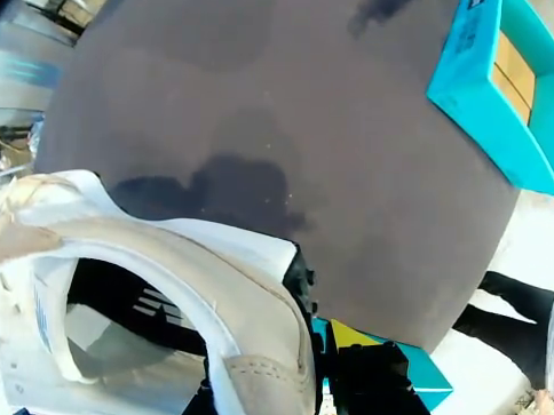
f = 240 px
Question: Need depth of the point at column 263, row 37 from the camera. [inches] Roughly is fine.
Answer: 11 inches

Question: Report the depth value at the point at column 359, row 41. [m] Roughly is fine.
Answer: 0.29 meters

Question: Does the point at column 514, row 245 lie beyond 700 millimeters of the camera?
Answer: yes

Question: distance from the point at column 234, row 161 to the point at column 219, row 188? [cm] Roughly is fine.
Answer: 4 centimeters

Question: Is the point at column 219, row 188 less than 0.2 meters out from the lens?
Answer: no

